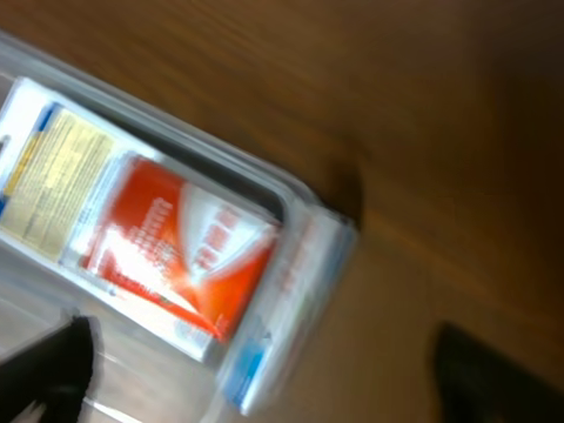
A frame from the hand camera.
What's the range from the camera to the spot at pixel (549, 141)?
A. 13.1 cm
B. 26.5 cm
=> B. 26.5 cm
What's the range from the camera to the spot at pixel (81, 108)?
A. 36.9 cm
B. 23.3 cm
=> B. 23.3 cm
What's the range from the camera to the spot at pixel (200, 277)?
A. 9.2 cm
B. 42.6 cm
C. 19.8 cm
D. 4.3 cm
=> C. 19.8 cm
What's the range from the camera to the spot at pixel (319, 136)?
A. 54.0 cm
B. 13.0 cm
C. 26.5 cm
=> C. 26.5 cm
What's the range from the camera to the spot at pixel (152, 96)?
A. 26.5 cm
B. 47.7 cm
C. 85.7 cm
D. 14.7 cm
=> A. 26.5 cm
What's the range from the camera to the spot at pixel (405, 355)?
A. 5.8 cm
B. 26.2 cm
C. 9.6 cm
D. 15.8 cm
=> B. 26.2 cm
